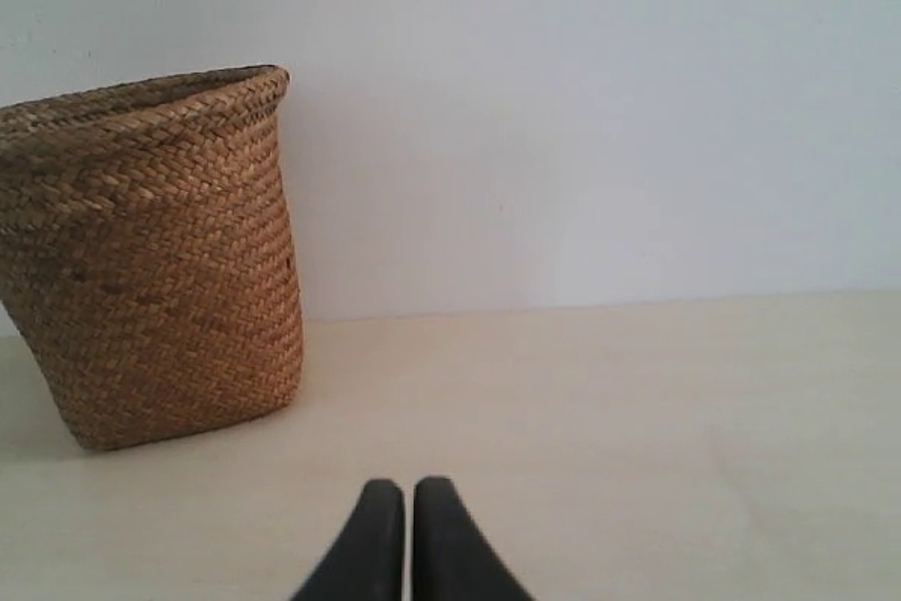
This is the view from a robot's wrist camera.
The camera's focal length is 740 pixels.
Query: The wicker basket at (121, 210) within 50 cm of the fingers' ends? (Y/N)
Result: Y
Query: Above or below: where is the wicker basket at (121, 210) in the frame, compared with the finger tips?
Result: above
